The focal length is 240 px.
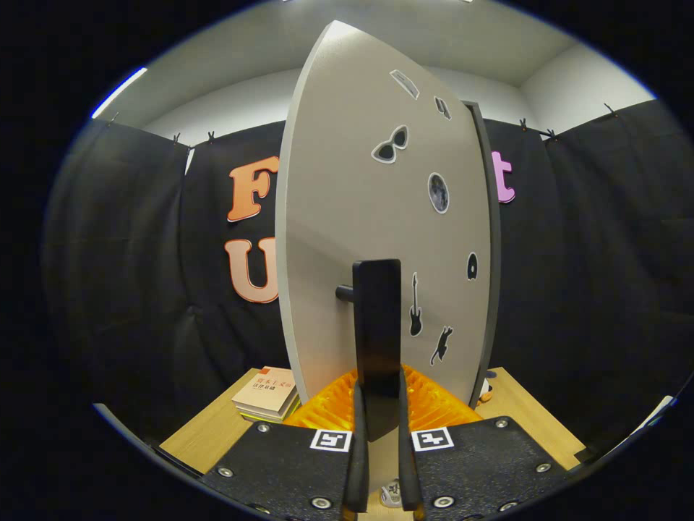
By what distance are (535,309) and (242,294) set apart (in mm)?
1215

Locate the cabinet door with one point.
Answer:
(371, 217)

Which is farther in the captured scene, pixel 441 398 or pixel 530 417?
pixel 530 417

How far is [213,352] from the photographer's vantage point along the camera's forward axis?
0.905m

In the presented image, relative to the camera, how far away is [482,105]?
80.6 cm

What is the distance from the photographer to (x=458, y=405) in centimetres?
7.5

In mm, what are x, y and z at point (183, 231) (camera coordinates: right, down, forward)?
(-796, -168, 935)

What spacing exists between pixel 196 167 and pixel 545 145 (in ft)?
5.772

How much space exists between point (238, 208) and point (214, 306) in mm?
502

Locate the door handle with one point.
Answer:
(377, 325)

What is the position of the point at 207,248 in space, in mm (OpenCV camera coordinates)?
(-633, -67, 941)

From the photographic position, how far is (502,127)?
0.755 m

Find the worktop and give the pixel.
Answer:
(212, 434)

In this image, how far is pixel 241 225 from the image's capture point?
35.63 inches

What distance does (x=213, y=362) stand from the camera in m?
0.898

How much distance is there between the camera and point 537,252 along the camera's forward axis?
733mm

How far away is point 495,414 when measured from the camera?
1.405ft

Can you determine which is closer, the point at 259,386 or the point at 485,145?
the point at 485,145

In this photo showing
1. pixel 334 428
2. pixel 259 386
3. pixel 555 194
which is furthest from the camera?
pixel 555 194

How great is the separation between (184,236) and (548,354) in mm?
1798
